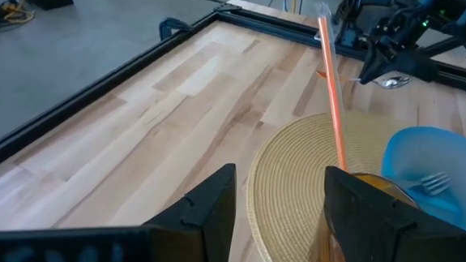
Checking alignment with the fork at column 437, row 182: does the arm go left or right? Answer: I'd say right.
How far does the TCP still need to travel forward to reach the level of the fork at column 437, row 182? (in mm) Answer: 242 mm from the fingertips.
